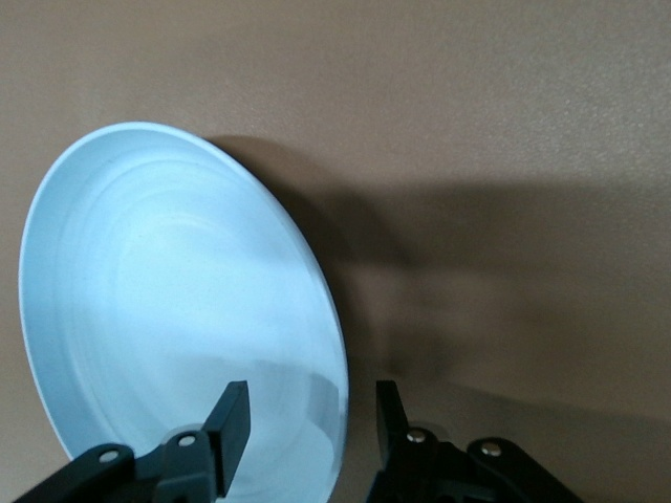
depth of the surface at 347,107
15.0 cm
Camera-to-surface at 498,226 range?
13.6 cm
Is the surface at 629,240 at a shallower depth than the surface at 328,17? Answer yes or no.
yes
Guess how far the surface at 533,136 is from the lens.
12.6 cm
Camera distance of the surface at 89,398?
23.0 cm
